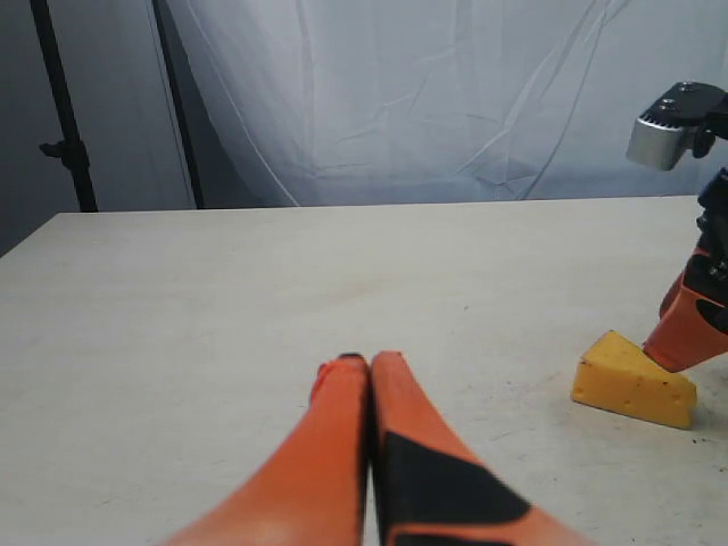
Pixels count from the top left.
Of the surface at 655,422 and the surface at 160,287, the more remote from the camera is the surface at 160,287.
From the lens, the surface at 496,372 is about 406 mm away.
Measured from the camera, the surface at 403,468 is 75 mm away.
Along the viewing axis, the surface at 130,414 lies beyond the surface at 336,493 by 313 mm.
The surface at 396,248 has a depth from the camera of 575 mm.
